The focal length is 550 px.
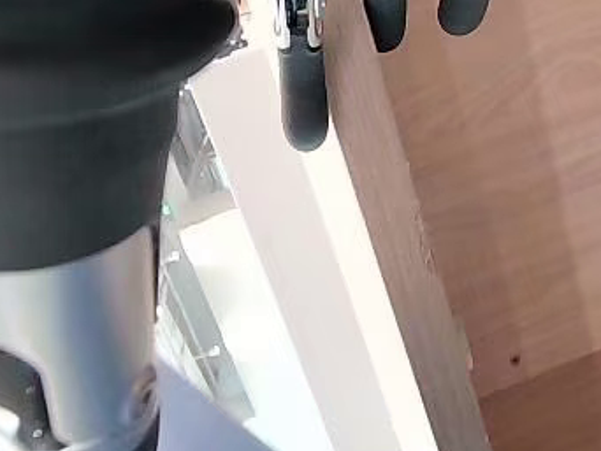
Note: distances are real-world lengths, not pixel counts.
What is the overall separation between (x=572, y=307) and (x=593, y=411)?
3.20 inches

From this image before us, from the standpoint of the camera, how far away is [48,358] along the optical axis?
0.222ft

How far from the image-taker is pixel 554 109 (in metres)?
0.425

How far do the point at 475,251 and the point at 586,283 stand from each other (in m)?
0.105

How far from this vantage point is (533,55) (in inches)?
16.08

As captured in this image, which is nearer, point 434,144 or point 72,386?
point 72,386

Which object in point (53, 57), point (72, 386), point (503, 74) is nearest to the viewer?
point (53, 57)

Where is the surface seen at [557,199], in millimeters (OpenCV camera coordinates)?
(202, -22, 450)

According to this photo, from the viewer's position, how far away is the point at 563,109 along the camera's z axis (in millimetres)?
427

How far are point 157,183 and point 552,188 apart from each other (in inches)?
17.15

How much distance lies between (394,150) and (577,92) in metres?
0.332

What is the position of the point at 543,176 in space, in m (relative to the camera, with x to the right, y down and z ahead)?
(0.188, -0.039, 0.442)

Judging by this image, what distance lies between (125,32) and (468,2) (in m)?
0.134

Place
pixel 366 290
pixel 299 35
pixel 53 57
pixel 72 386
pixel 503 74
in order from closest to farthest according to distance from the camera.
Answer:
pixel 53 57 → pixel 72 386 → pixel 299 35 → pixel 366 290 → pixel 503 74

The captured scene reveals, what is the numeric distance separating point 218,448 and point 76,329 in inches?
3.87

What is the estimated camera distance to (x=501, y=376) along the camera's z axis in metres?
0.492

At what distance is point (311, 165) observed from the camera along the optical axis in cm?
16.7

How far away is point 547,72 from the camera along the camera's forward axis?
1.360 feet

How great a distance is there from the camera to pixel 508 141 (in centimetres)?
42.7

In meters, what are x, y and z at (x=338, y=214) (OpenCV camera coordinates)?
(0.011, -0.003, 0.166)

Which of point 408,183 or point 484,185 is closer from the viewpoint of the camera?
point 408,183

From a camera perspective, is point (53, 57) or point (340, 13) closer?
point (53, 57)

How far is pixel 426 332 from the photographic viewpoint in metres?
0.175
